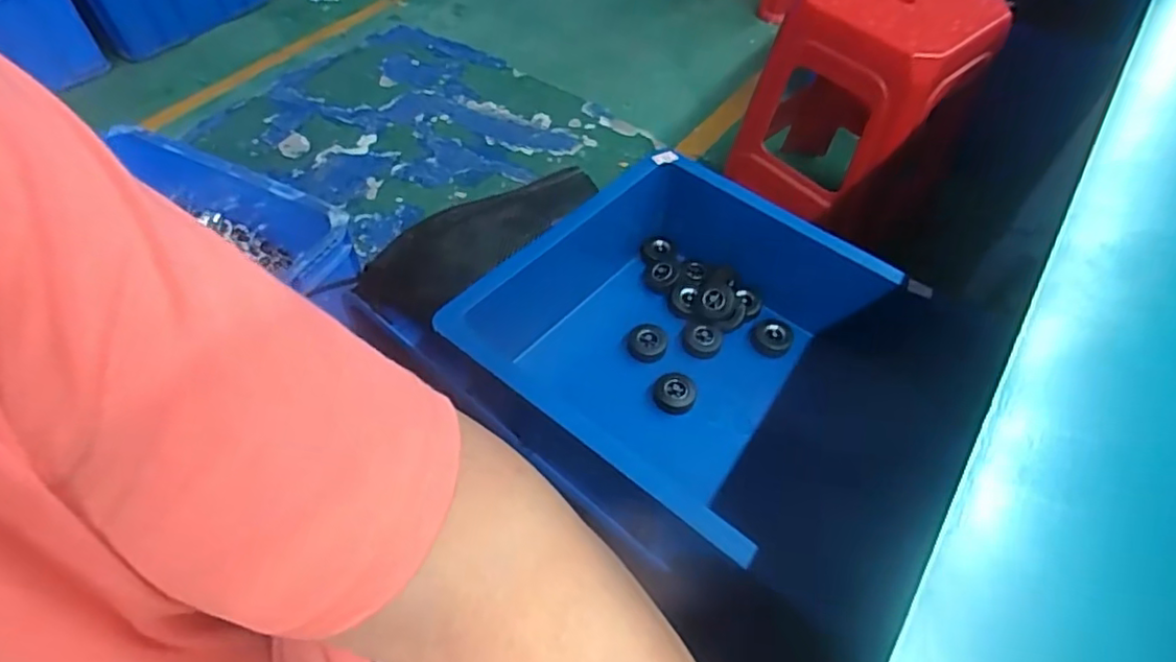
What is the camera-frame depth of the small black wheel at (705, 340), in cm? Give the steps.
Edge pixels: (681, 340), (723, 340)
True size parallel to the image plane ≈ 4.0 cm
Size in pixels = 723 − 681 = 42 px
Focal length ≈ 640 px
Distance = focal length × true size ÷ size in pixels = 640 × 4.0 ÷ 42 = 61.0 cm
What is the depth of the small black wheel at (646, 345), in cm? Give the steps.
Edge pixels: (625, 343), (667, 343)
True size parallel to the image plane ≈ 4.0 cm
Size in pixels = 667 − 625 = 42 px
Distance = focal length × true size ÷ size in pixels = 640 × 4.0 ÷ 42 = 61.0 cm
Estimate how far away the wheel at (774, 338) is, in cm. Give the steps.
Edge pixels: (749, 337), (793, 337)
True size parallel to the image plane ≈ 4.3 cm
Size in pixels = 793 − 749 = 44 px
Distance = focal length × true size ÷ size in pixels = 640 × 4.3 ÷ 44 = 62.5 cm
